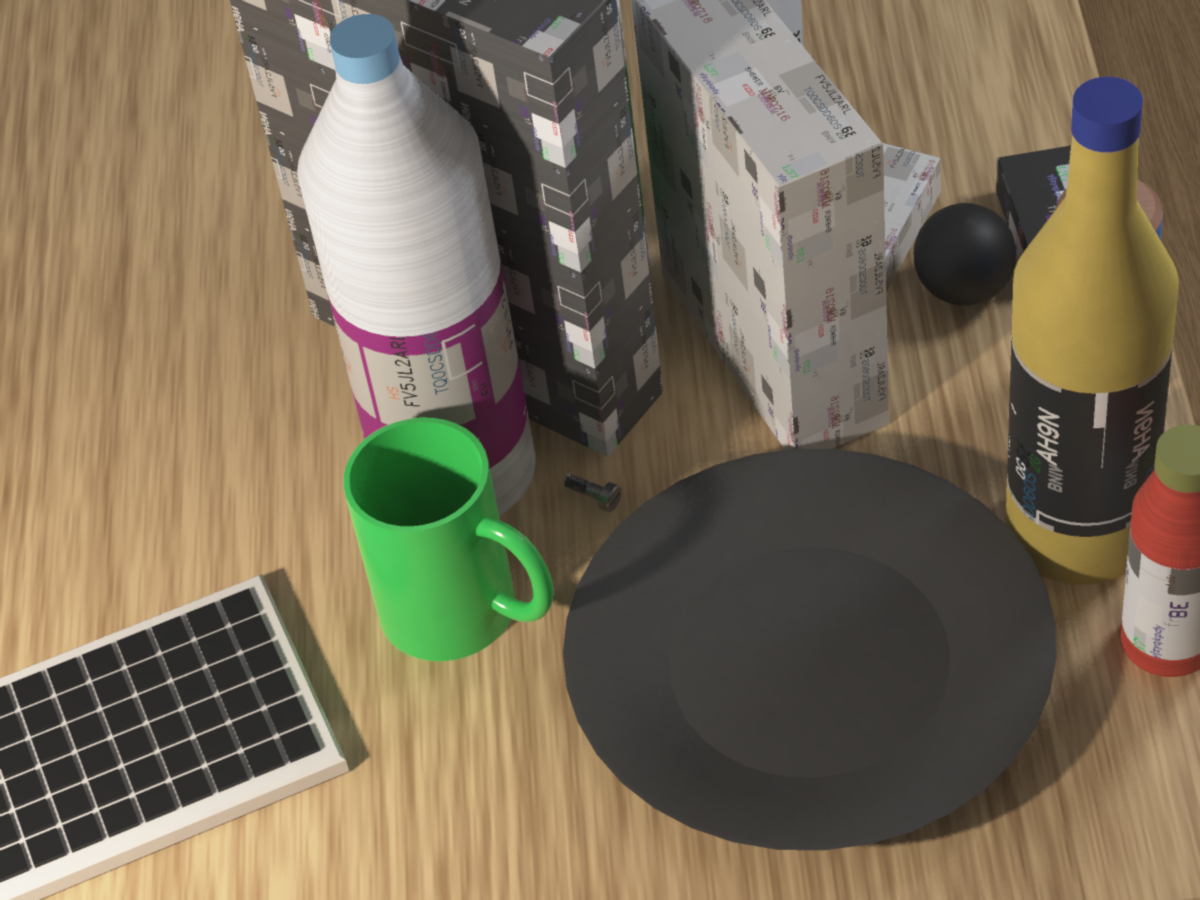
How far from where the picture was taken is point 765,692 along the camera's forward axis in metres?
1.348

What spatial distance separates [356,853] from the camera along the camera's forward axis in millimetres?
1316

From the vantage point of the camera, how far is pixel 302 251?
4.926 feet

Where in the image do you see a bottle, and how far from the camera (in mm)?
[413,255], 1278 mm

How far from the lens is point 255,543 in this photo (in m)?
1.446

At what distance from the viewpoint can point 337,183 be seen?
125.9cm

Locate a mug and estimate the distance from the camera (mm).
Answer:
(445, 561), 1322 mm

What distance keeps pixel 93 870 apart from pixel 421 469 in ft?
0.842

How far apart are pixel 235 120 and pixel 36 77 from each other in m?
0.142

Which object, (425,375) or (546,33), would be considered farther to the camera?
(425,375)

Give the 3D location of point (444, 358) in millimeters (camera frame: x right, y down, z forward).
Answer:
(-77, -45, 1336)

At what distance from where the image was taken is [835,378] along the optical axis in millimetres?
1406

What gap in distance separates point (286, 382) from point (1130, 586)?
49.3 centimetres

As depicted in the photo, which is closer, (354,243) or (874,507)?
(354,243)

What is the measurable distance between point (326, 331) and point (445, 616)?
25.1 cm

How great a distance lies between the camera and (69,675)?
4.528 feet

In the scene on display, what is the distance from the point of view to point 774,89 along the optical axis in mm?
1325

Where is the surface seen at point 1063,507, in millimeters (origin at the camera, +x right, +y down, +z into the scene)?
(229, 28, 1332)

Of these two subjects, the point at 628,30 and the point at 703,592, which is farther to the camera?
the point at 628,30
